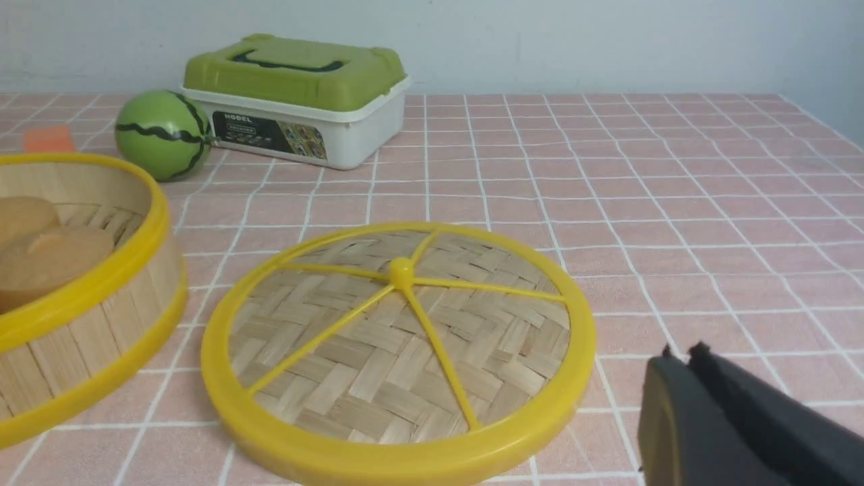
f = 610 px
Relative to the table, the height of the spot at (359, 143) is 0.024 m.
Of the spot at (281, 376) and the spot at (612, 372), the spot at (281, 376) is higher.
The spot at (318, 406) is 0.021 m above the table.
